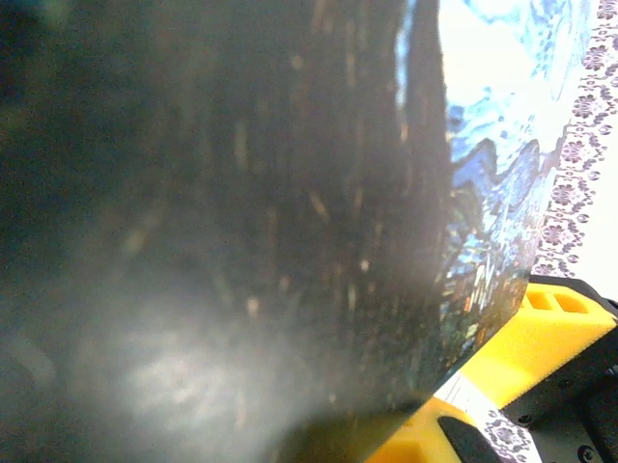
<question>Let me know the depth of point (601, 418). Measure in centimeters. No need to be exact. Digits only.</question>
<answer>14</answer>
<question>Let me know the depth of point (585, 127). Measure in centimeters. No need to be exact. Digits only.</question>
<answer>51</answer>
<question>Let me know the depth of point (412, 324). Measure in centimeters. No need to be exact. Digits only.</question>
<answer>6</answer>
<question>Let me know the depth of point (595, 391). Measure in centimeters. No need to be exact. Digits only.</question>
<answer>15</answer>
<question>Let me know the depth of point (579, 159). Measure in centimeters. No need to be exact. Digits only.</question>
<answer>52</answer>
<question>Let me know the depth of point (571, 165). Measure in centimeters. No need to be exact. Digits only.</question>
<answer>52</answer>
